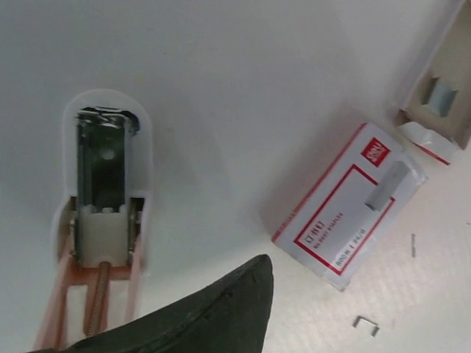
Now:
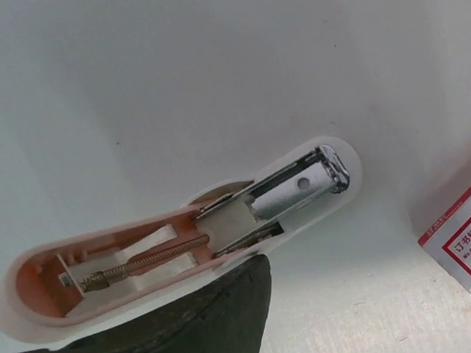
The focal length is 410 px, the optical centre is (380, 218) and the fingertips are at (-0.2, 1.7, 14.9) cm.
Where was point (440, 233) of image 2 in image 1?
[290, 228]
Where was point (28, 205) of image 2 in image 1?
out of view
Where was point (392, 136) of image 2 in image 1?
[234, 140]
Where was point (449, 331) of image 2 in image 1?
[312, 321]
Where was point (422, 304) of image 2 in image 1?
[282, 297]
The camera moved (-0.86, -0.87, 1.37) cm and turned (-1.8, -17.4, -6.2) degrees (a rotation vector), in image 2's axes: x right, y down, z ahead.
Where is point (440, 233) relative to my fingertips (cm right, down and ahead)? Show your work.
In image 1: (290, 228)
Lens distortion: small
Without the rotation = (290, 228) rotated by (1.8, 17.4, 6.2) degrees = (416, 212)
Parallax in x = 416 - 440 = -24 px
Pixels from centre = 416 - 380 = 36 px
Depth = (focal length * move right - pixels from centre * move ahead) / parallax = (410 * (-0.86) - 36 * 1.37) / (-24) = (-352.6 - 49.32) / (-24) = -401.92 / (-24) = 16.7 cm
Right of the camera = (x - centre x) * depth / focal length = (440 - 380) * 16.7 / 410 = 2.4 cm
Down from the camera = (y - centre y) * depth / focal length = (233 - 218) * 16.7 / 410 = 0.6 cm
Offset = (right, down, depth) - fingertips = (2.4, 0.6, 16.7) - (-0.2, 1.7, 14.9) = (2.6, -1.1, 1.8) cm
Is that point where the fingertips would close? no
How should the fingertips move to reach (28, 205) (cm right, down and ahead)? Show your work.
In image 1: out of view, so can't triangulate
Estimated depth ~ 15.4 cm
Right of the camera ~ -13.4 cm
Down from the camera ~ -0.5 cm
Offset = (right, down, depth) - fingertips = (-13.4, -0.5, 15.4) - (-0.2, 1.7, 14.9) = (-13.2, -2.2, 0.5) cm
Is that point where the fingertips would close? no
